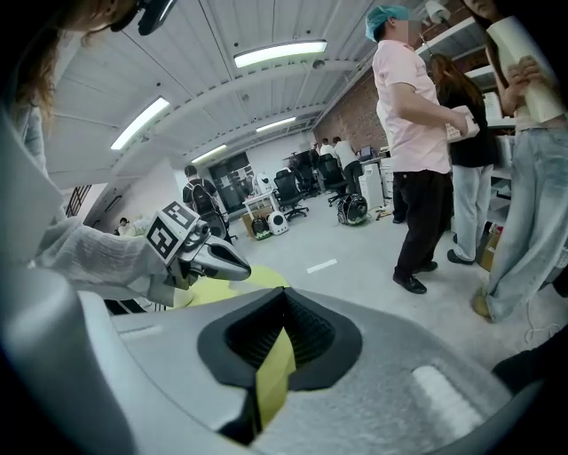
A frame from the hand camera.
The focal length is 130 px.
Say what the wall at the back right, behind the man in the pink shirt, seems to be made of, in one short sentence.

The wall seems to be made of brick.

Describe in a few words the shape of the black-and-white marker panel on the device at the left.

Flat and square.

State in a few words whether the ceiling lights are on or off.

They are on.

What's the distance to the spot at <195, 151> from the camera position? In cm, please. Just the number.

348

From where this photo was taken, how far away is the spot at <354, 287>? In cm, please. Just the number.

92

Would you say the spot at <164, 264> is behind the table at pixel <213, 287>, depth-wise, from the camera's view? (yes/no)

no

At what distance from the camera does the spot at <381, 179> appear? In cm, please. Just the number.

203

